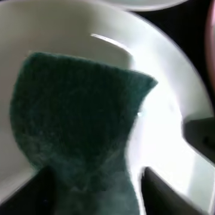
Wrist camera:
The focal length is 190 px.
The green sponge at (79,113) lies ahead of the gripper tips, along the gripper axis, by 5mm.
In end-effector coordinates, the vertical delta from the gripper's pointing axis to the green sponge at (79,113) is 32mm up.
